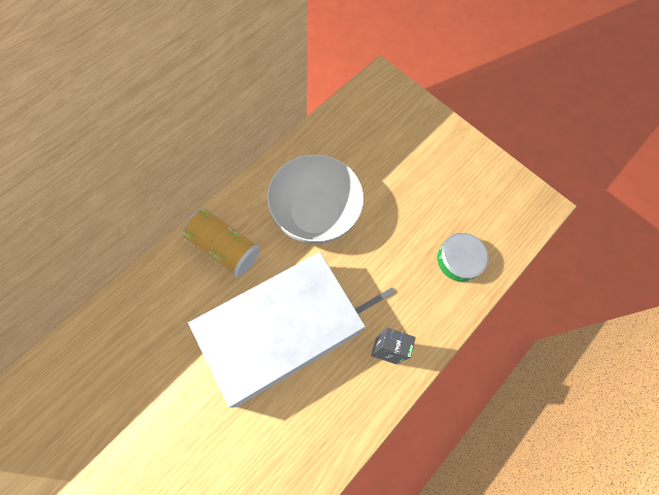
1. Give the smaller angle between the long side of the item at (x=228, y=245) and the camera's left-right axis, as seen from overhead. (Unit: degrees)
approximately 35°
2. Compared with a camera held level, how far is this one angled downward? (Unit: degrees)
approximately 70°
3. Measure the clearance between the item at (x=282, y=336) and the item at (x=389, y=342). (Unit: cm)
approximately 2.8 centimeters
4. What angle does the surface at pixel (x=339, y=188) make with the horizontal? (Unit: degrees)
approximately 46°
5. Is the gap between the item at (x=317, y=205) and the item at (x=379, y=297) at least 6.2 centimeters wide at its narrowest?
yes
